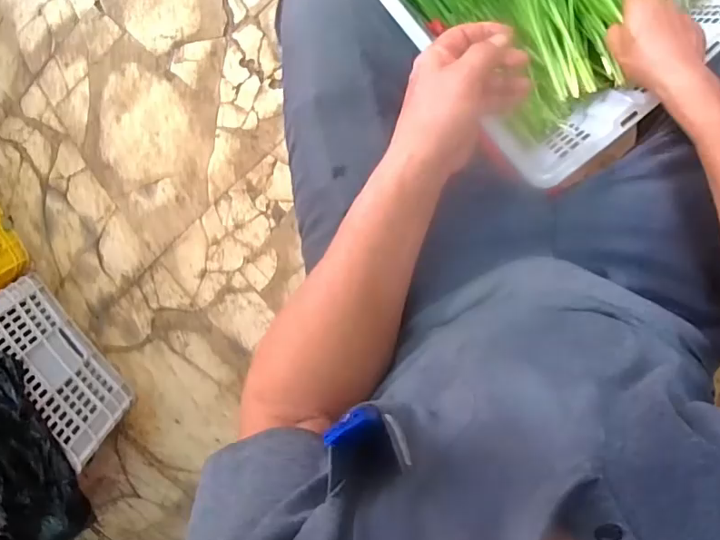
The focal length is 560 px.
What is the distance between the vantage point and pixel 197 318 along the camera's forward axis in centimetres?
120.9

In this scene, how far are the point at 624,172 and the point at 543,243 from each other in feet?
0.373

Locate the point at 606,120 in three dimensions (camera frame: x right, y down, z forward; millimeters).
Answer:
(245, -147, 502)

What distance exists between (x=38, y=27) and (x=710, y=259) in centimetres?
130.3

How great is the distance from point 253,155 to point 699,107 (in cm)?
84.2

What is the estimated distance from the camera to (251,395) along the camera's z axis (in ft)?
1.403

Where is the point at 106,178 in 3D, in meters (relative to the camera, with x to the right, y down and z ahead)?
(-0.566, -0.164, 1.124)

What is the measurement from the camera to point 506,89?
45.6cm

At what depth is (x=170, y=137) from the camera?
1.070 metres

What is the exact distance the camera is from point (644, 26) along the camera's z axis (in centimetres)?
40.5

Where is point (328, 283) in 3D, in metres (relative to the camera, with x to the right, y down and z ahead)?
(-0.024, 0.010, 0.414)

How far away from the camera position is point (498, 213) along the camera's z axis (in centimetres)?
50.2

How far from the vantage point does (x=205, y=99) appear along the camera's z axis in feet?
3.356

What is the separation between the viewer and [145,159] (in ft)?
3.596

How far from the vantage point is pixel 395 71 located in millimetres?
466
